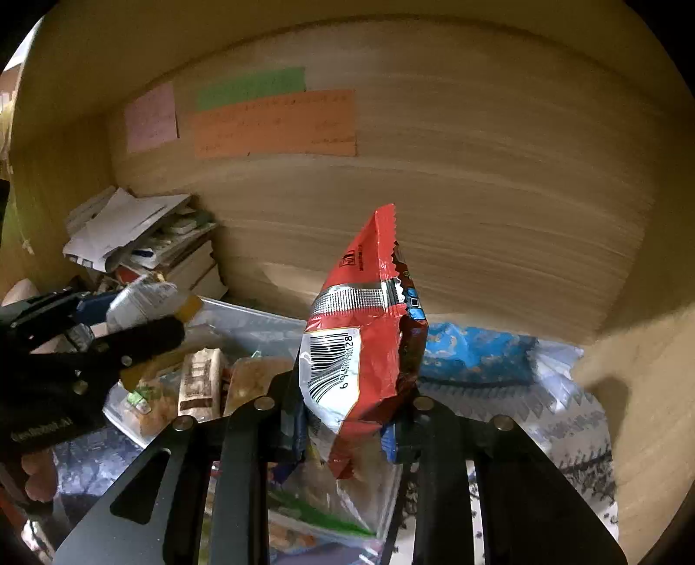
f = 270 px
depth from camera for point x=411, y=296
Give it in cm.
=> The camera is 9.5 cm from point x=411, y=296.
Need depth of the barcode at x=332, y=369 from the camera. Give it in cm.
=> The depth is 8.4 cm.
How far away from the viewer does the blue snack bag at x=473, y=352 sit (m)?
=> I'd say 0.268 m.
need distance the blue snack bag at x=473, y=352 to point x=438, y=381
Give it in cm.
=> I'd say 5.2 cm.
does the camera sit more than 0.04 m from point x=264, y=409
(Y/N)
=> Y
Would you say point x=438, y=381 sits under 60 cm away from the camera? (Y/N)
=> Y
